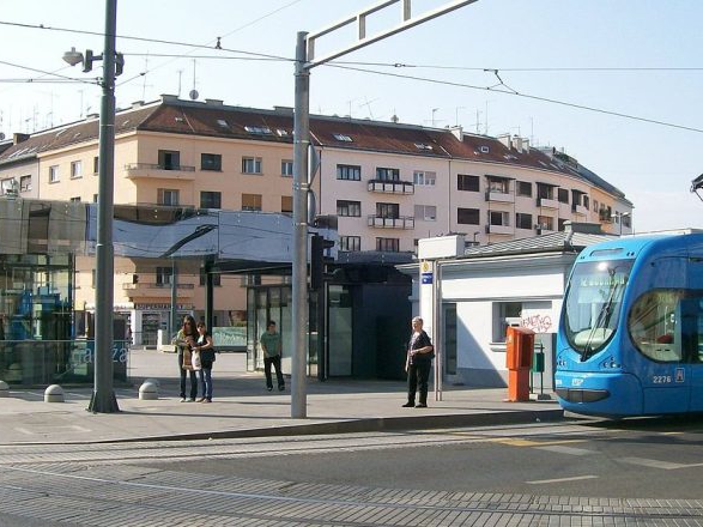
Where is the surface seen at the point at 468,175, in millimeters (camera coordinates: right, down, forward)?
(9172, -6879, 79260)

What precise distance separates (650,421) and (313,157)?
7.59m

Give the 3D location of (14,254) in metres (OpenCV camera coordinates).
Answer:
(-7.80, -0.21, 23.85)

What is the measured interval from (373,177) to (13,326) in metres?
52.5

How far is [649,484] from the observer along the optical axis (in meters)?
10.8

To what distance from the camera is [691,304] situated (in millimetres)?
16899

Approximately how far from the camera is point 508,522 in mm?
8737

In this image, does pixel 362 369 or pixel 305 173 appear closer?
pixel 305 173

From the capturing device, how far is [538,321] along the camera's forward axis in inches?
941

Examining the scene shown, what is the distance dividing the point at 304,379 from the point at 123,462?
17.1 ft

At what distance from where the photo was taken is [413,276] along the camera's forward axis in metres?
28.1

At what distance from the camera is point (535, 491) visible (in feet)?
34.1

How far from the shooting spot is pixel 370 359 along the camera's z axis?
28.5m

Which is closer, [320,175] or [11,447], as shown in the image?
[11,447]

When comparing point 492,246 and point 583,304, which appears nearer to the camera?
point 583,304

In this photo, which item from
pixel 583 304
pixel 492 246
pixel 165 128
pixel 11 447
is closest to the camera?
pixel 11 447

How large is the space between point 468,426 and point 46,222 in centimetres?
1167

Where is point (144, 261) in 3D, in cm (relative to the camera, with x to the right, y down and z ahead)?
(-571, -5, 2823)

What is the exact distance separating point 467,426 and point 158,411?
5.53m

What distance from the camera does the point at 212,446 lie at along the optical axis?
1433 centimetres

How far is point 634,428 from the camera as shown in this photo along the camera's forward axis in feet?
55.1

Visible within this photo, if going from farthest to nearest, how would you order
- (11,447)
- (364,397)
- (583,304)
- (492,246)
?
1. (492,246)
2. (364,397)
3. (583,304)
4. (11,447)

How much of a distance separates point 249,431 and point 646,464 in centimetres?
604
